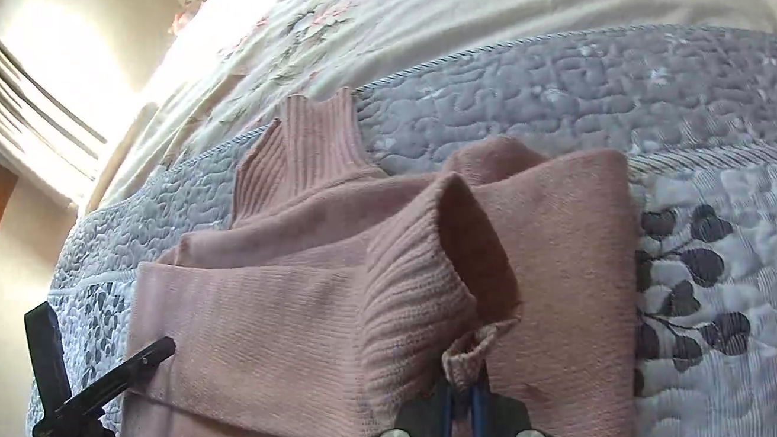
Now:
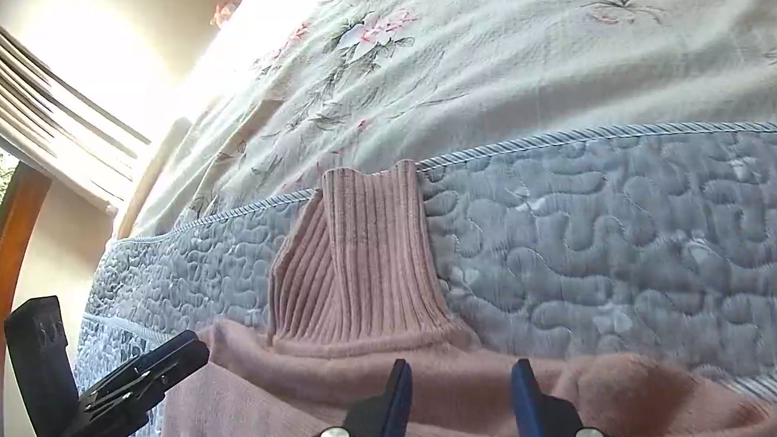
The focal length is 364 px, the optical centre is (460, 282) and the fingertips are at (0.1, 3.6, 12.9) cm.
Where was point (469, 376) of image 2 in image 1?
[385, 186]
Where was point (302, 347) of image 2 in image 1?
[258, 217]
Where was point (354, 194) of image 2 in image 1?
[305, 110]
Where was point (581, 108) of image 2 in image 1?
[475, 40]
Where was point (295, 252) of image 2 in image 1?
[255, 157]
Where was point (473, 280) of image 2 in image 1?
[391, 145]
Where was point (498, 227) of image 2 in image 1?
[410, 111]
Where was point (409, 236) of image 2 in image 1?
[345, 127]
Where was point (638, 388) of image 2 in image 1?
[504, 153]
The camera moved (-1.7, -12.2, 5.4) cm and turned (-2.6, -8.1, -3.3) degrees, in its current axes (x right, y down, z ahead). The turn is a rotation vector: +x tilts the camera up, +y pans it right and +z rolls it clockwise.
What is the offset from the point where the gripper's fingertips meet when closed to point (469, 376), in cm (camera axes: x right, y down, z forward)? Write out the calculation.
In image 1: (385, 186)
Lens distortion: small
Corrected for the turn = (385, 186) rotated by (2.6, 8.1, 3.3) degrees = (443, 167)
Parallax in y = 167 - 376 = -209 px
Pixels from centre = 167 - 282 = -115 px
Depth = (focal length * move down - pixels from centre * move ahead) / parallax = (364 * (-12.2) - (-115) * 5.4) / (-209) = (-4440.8 - (-621)) / (-209) = -3819.8 / (-209) = 18.3 cm
Right of the camera = (x - centre x) * depth / focal length = (469 - 460) * 18.3 / 364 = 0.5 cm
Down from the camera = (y - centre y) * depth / focal length = (376 - 282) * 18.3 / 364 = 4.7 cm
From the fingertips = (right, down, depth) - fingertips = (0.5, 4.7, 18.3) - (0.1, 3.6, 12.9) = (0.4, 1.1, 5.4) cm
Is that point where the fingertips would close? no
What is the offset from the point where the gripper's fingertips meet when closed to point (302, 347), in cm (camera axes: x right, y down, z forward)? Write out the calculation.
In image 1: (258, 217)
Lens distortion: too large to triangulate
Estimated depth ≈ 23.2 cm
Right of the camera ≈ -10.9 cm
Down from the camera ≈ 4.5 cm
From the fingertips = (right, down, depth) - fingertips = (-10.9, 4.5, 23.2) - (0.1, 3.6, 12.9) = (-11.0, 0.9, 10.3) cm
Is that point where the fingertips would close? no
